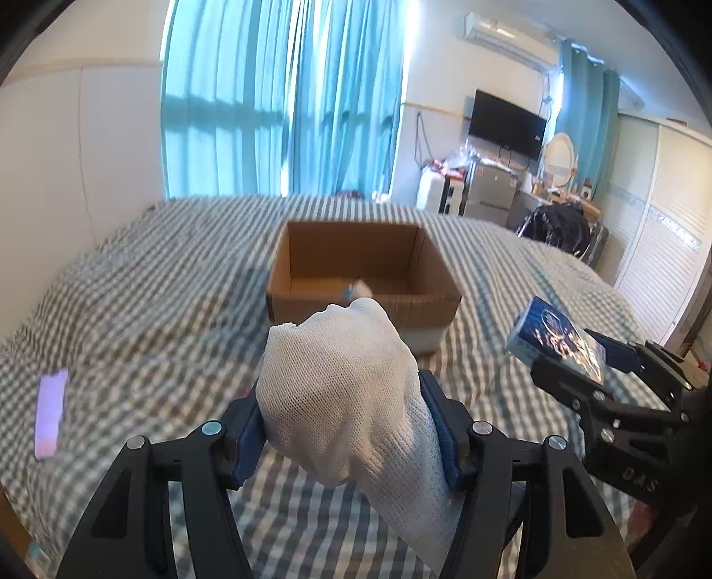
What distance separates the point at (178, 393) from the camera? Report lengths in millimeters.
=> About 254mm from the camera.
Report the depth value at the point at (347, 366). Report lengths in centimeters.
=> 8.6cm.
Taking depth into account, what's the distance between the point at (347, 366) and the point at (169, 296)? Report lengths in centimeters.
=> About 41.9cm, straight-line.
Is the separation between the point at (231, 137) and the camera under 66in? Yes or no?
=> Yes.
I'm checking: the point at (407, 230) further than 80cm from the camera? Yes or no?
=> No.
